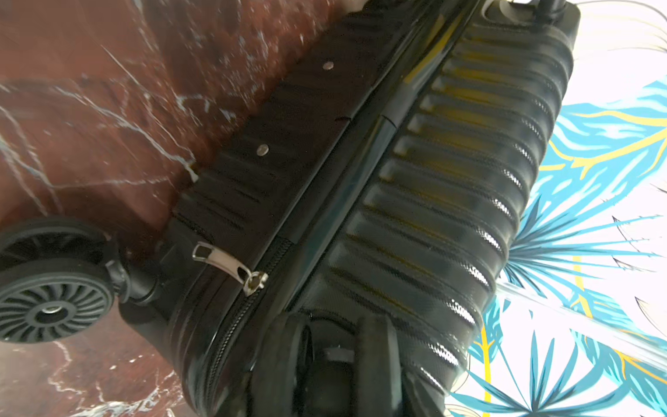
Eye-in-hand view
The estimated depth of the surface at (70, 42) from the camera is 153 millimetres.
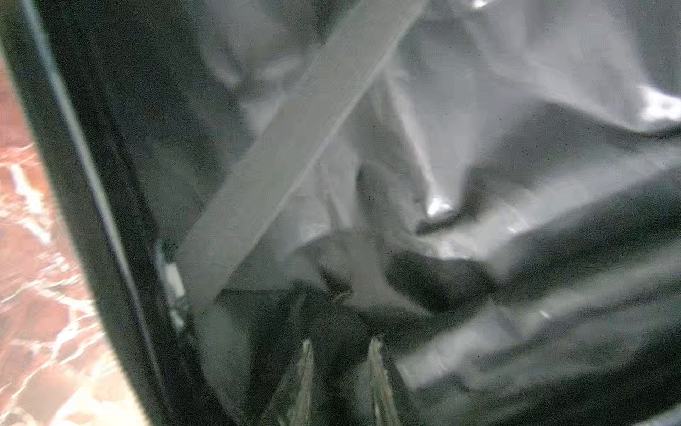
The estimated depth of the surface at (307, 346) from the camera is 87 millimetres.
